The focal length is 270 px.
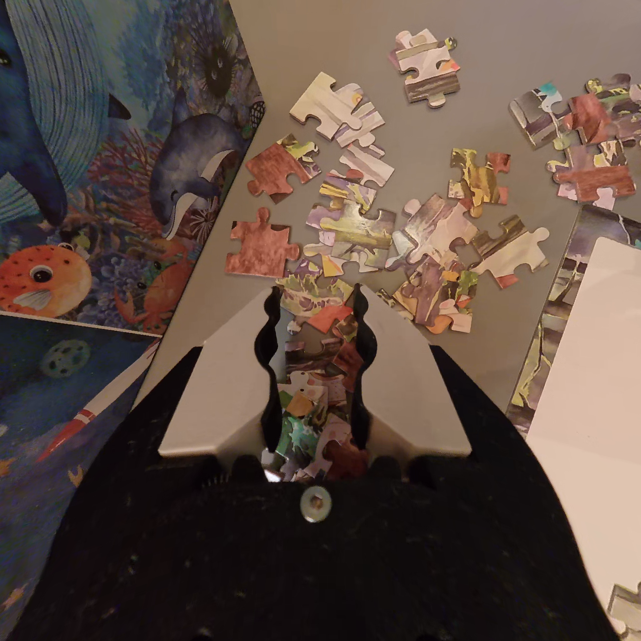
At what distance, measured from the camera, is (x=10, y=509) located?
105 mm

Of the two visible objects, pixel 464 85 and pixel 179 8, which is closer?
pixel 179 8

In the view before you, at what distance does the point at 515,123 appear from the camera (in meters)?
0.16

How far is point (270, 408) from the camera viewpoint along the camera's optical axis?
73mm

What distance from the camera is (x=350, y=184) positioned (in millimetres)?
158

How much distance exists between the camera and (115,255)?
110 mm

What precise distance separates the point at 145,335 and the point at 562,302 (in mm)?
224

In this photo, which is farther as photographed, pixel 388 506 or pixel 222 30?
pixel 222 30

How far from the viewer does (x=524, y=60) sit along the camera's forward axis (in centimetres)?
16.6

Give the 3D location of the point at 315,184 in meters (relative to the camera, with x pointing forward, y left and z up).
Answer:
(0.160, 0.003, 0.081)

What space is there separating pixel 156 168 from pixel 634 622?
0.998 ft

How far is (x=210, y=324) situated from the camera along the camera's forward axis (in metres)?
0.15

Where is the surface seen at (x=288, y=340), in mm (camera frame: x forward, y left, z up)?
(149, 18, -11)

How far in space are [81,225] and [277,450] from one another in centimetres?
12.7

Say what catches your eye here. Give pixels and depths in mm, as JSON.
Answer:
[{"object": "puzzle board", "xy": [589, 347], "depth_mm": 145}]

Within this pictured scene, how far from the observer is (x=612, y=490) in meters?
0.14

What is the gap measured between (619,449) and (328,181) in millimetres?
212
